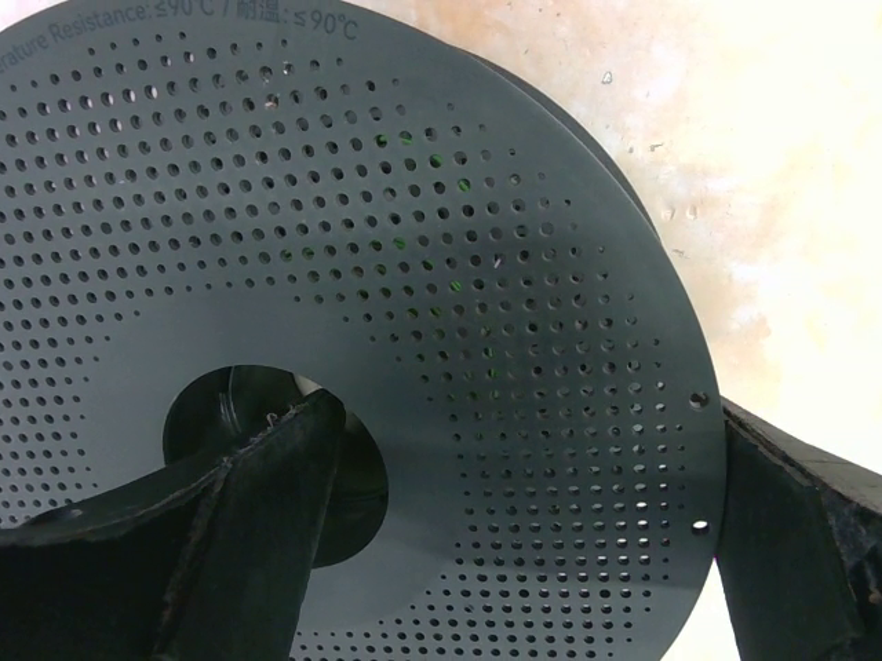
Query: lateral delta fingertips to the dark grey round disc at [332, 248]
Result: Left by 3.4 cm
